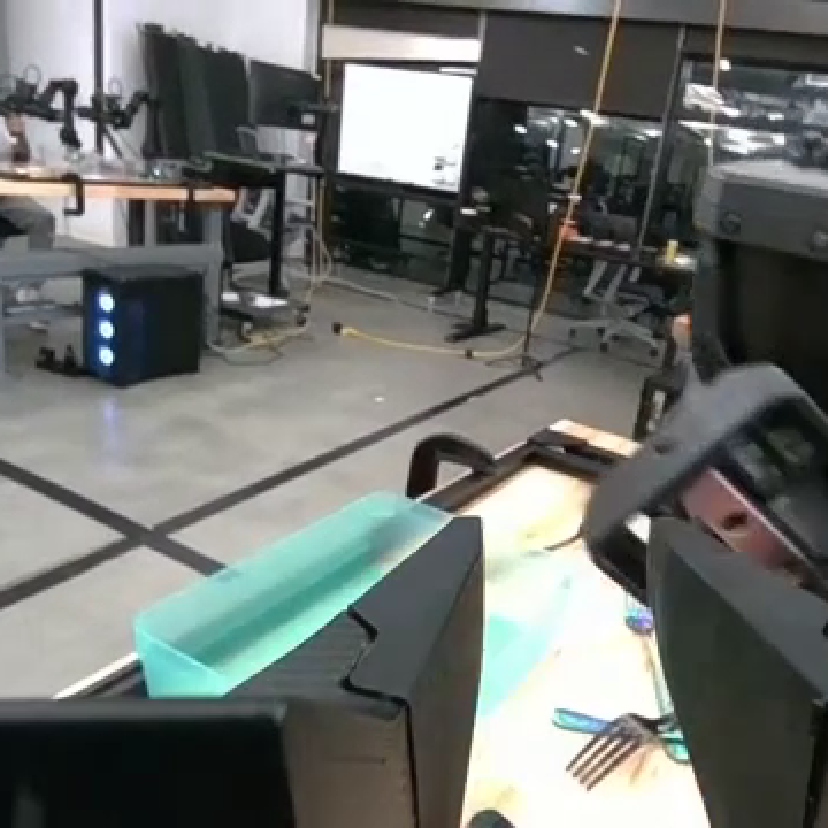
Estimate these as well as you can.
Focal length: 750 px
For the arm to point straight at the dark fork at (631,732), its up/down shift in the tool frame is 30.3 cm down.
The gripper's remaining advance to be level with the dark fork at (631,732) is 29.2 cm.
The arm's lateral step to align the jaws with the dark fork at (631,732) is 7.7 cm to the right.
